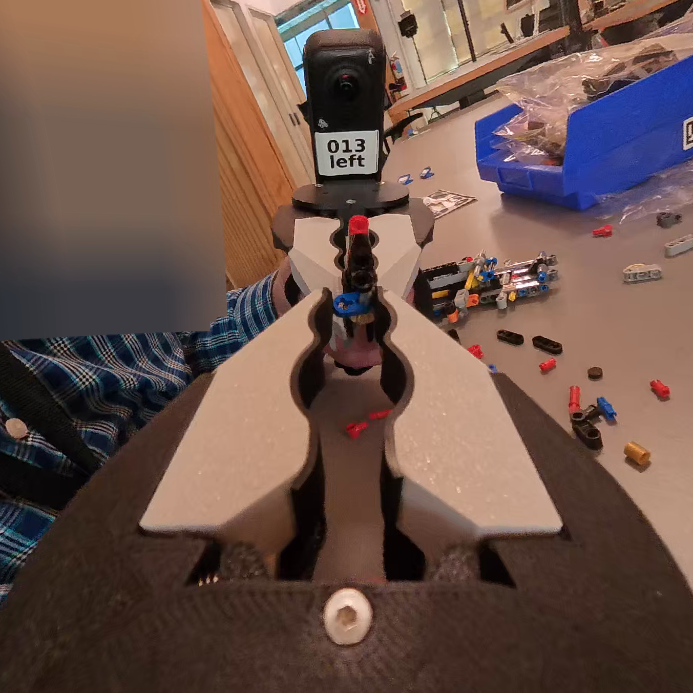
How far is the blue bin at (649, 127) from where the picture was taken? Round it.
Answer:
roughly 15in
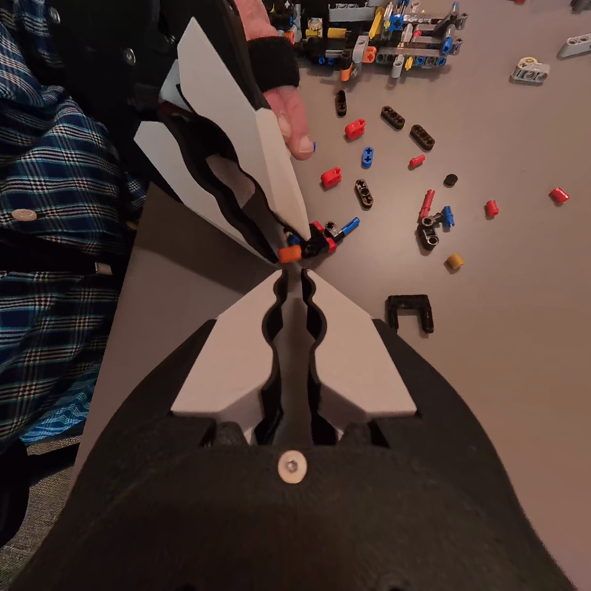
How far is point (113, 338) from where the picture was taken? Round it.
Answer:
roughly 7in
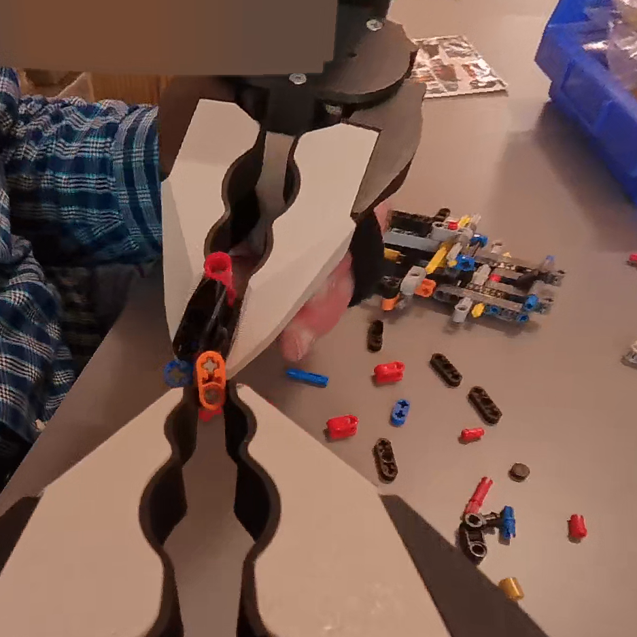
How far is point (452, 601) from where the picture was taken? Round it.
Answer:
roughly 3in
